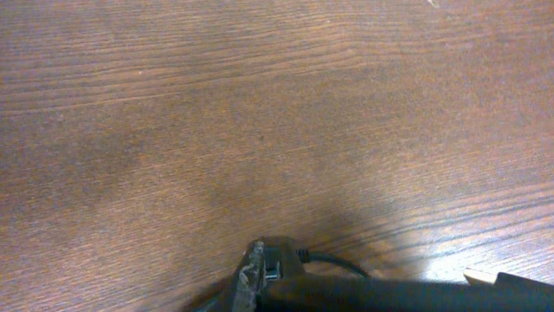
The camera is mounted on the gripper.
nearer the camera? point (392,78) or point (293,247)

Point (293,247)

What distance separates point (458,178) from the camera? Round it.

9 in

Along the viewing direction, how far away is point (68,36)? Round it.

8 in

